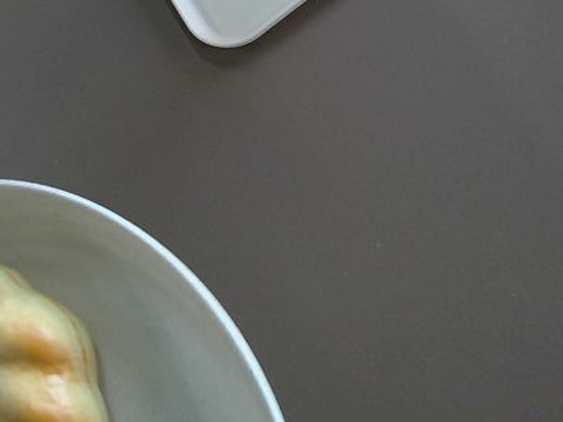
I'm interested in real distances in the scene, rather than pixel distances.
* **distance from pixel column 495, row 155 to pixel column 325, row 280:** 12.1 centimeters
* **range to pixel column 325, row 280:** 39.1 centimeters
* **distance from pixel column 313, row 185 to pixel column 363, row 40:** 9.4 centimeters
